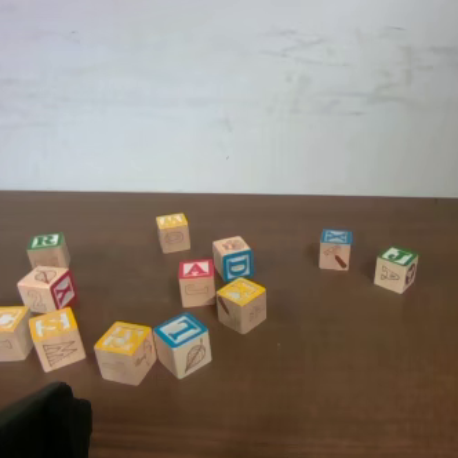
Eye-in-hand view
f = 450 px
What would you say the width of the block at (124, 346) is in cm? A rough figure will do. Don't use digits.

four centimetres

